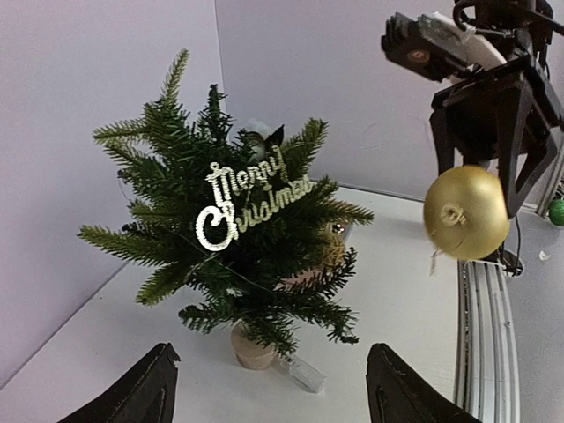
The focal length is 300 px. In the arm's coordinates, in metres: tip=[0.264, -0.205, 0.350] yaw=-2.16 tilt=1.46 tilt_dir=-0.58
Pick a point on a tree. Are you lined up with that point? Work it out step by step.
Tree: pixel (241, 278)
Going straight down, the gripper lands: below the picture
Error right in the picture ≈ -0.035 m
Error up in the picture ≈ 0.127 m
Picture right, in the arm's axes = (cos(yaw), sin(yaw)) = (cos(-2.16), sin(-2.16)) = (-0.556, -0.831)
Picture up, in the arm's axes = (-sin(yaw), cos(yaw)) = (0.831, -0.556)
Move = error right × picture right + error up × picture up = -0.035 × (-0.556, -0.831) + 0.127 × (0.831, -0.556) = (0.125, -0.042) m
New position = tip + move = (0.264, -0.205) + (0.125, -0.042) = (0.389, -0.247) m
Length of the move = √(0.125² + (-0.042)²) = 0.132 m
Lined up (within 0.02 m)? 0.132 ≥ 0.02, so no
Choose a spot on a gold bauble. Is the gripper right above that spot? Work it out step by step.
Gold bauble: pixel (464, 211)
Going straight down, the gripper lands: below the picture
Error right in the picture ≈ 0.103 m
Error up in the picture ≈ 0.066 m
Picture right, in the arm's axes = (cos(yaw), sin(yaw)) = (cos(-2.16), sin(-2.16)) = (-0.556, -0.831)
Picture up, in the arm's axes = (-sin(yaw), cos(yaw)) = (0.831, -0.556)
Move = error right × picture right + error up × picture up = 0.103 × (-0.556, -0.831) + 0.066 × (0.831, -0.556) = (-0.002, -0.122) m
New position = tip + move = (0.264, -0.205) + (-0.002, -0.122) = (0.262, -0.327) m
Length of the move = √((-0.002)² + (-0.122)²) = 0.122 m
Lined up (within 0.02 m)? 0.122 ≥ 0.02, so no
